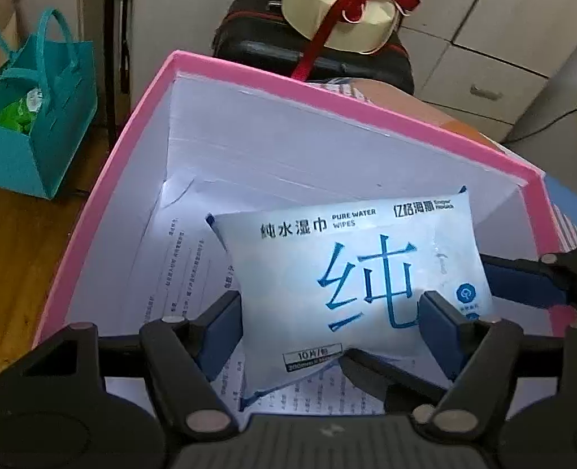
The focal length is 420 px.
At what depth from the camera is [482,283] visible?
0.522 feet

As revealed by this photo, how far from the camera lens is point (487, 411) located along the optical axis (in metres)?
0.06

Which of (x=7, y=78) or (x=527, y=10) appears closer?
(x=7, y=78)

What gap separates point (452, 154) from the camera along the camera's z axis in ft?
0.66

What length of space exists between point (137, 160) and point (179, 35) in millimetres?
761

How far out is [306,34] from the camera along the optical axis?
0.61 m

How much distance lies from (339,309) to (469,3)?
33.70 inches

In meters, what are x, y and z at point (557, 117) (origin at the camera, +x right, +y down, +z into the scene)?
(0.704, -0.298, 0.915)

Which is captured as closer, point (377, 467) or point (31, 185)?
point (377, 467)

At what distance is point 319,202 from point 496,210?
10.6 centimetres

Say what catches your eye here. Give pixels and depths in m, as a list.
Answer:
- black suitcase [267,39]: 0.625 m
- open pink box [109,169]: 0.137 m
- teal bag [30,124]: 0.634 m

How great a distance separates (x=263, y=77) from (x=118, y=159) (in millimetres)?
78

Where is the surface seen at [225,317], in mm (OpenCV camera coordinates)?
(-20, 26, 129)

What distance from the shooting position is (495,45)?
827 millimetres

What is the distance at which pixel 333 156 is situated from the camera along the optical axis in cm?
21.5

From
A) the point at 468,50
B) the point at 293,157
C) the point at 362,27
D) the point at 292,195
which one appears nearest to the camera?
the point at 293,157

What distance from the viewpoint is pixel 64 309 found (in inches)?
4.61

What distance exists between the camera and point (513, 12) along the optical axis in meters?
0.74
